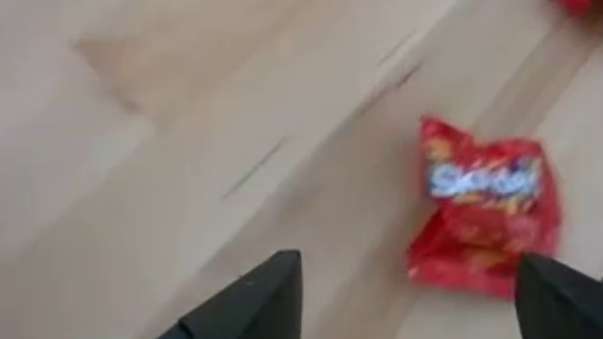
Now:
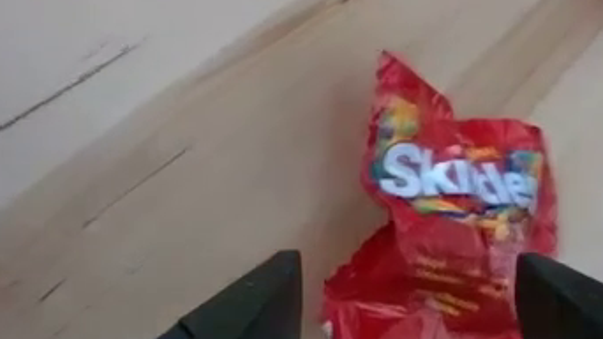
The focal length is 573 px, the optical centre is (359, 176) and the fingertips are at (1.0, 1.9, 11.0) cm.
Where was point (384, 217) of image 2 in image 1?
[435, 209]
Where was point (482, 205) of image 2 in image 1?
[497, 195]
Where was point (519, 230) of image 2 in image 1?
[527, 208]
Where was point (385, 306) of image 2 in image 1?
[446, 260]
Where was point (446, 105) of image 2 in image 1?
[469, 138]
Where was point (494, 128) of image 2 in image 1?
[506, 146]
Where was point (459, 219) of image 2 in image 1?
[482, 206]
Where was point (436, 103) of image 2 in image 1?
[461, 139]
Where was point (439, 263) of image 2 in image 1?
[474, 233]
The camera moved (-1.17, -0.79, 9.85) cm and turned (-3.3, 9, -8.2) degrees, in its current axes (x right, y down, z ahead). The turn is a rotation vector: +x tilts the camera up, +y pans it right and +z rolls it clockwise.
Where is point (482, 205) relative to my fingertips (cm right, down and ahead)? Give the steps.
In image 1: (497, 195)
Lens distortion: small
Corrected for the turn = (497, 195) rotated by (3.3, -9, 8.2) degrees = (403, 175)
Shift in x = 403 - 482 = -79 px
Pixels from centre = 403 - 359 = 44 px
Depth = (focal length × move right - pixels from centre × move ahead) / shift = (573 × (-1.17) - 44 × 9.85) / (-79) = (-670.41 - 433.4) / (-79) = -1103.81 / (-79) = 14.0 cm
Right of the camera = (x - centre x) × depth / focal length = (482 - 359) × 14.0 / 573 = 3.0 cm
Down from the camera = (y - centre y) × depth / focal length = (205 - 176) × 14.0 / 573 = 0.7 cm
Offset = (right, down, depth) - fingertips = (3.0, 0.7, 14.0) - (1.0, 1.9, 11.0) = (2.0, -1.2, 3.0) cm
Between the fingers? no
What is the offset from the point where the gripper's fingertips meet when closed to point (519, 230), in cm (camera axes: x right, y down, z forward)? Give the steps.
In image 1: (527, 208)
Lens distortion: small
Corrected for the turn = (527, 208) rotated by (3.3, -9, 8.2) degrees = (429, 191)
Shift in x = 429 - 519 = -90 px
Pixels from centre = 429 - 359 = 70 px
Depth = (focal length × move right - pixels from centre × move ahead) / shift = (573 × (-1.17) - 70 × 9.85) / (-90) = (-670.41 - 689.5) / (-90) = -1359.91 / (-90) = 15.1 cm
Right of the camera = (x - centre x) × depth / focal length = (519 - 359) × 15.1 / 573 = 4.2 cm
Down from the camera = (y - centre y) × depth / focal length = (230 - 176) × 15.1 / 573 = 1.4 cm
Offset = (right, down, depth) - fingertips = (4.2, 1.4, 15.1) - (1.0, 1.9, 11.0) = (3.2, -0.5, 4.1) cm
Between the fingers? no
